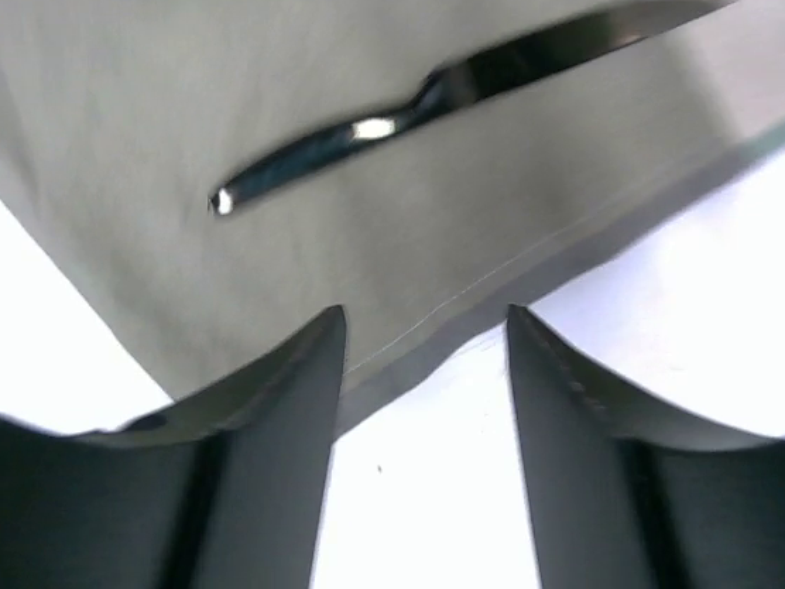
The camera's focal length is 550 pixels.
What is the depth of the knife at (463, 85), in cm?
20.6
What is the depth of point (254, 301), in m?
0.229
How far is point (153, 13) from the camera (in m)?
0.205
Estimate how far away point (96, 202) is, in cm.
22.1
